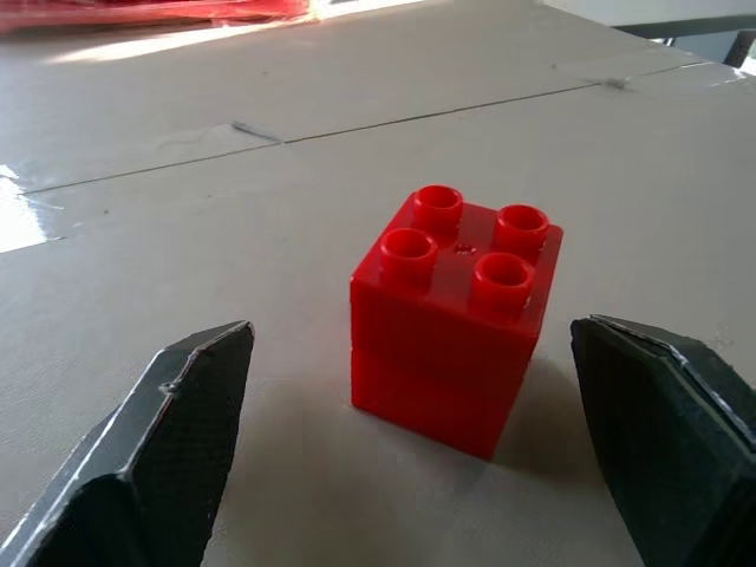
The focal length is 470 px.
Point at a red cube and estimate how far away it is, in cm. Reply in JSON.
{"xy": [455, 320], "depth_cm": 7.9}
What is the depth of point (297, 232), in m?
0.151
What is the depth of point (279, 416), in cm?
10.1
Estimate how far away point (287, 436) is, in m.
0.097
